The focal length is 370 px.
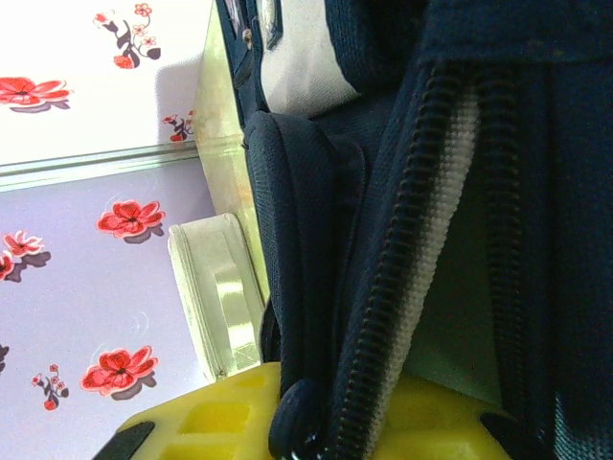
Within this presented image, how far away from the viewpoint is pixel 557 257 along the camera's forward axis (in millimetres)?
61

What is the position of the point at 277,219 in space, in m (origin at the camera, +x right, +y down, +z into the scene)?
(-0.007, -0.002, 0.080)

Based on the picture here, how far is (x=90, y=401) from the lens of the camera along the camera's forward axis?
24.31 inches

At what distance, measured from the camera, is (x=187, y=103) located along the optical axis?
634 mm

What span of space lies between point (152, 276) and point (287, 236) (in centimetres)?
69.2

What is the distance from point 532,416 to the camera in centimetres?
6.5

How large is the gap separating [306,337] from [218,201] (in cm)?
58.8

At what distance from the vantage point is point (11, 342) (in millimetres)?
600

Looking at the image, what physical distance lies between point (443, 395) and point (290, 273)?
38 mm

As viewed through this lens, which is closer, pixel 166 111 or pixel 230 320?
pixel 230 320

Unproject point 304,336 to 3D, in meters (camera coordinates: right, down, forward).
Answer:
(-0.001, 0.022, 0.077)

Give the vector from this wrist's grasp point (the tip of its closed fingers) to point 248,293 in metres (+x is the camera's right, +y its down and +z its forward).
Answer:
(-0.087, 0.052, 0.432)

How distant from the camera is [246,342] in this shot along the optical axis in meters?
0.512

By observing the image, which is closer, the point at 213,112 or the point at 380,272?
the point at 380,272

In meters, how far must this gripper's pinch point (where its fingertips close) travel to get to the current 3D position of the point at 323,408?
0.027

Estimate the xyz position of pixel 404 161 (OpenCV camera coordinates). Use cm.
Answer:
(1.5, -1.1, 6.0)

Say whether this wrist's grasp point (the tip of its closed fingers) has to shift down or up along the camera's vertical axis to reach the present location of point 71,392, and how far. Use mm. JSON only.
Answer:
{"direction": "down", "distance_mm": 232}

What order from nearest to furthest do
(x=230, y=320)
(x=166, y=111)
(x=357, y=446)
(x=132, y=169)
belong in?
1. (x=357, y=446)
2. (x=230, y=320)
3. (x=166, y=111)
4. (x=132, y=169)

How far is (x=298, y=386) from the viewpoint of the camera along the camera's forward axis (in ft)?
0.225

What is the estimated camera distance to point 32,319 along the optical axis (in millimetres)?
617

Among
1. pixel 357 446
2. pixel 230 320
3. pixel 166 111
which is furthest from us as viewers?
pixel 166 111

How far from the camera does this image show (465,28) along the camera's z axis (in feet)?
0.185

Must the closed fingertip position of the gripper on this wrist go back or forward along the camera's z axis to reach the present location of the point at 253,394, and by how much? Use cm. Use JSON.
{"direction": "back", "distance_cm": 2.0}

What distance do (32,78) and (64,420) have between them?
521 millimetres

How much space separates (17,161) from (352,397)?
2.560 ft

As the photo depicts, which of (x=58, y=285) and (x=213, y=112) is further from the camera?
(x=58, y=285)

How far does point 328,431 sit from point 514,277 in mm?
42
